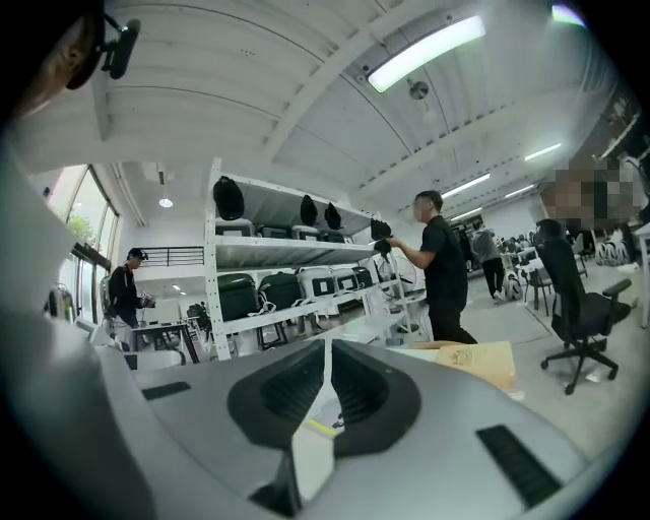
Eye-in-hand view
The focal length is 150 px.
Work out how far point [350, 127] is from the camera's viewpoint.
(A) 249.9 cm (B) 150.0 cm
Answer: B
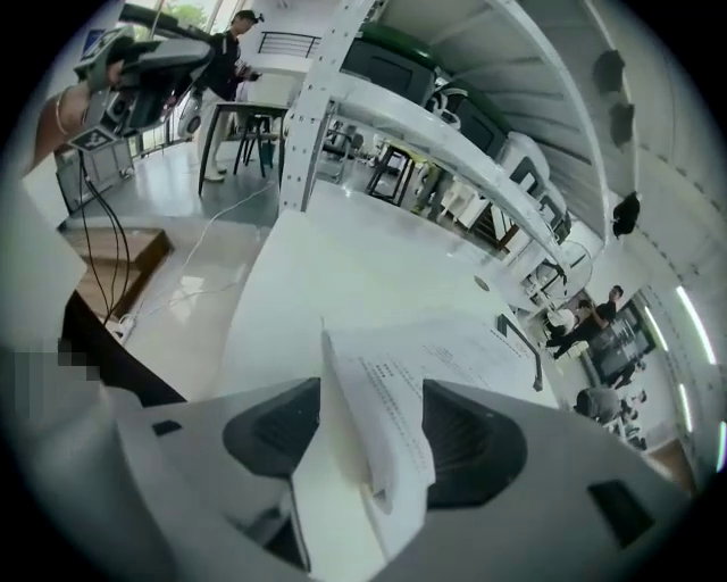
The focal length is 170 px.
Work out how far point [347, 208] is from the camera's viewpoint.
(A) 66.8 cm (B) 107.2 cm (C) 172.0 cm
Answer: A
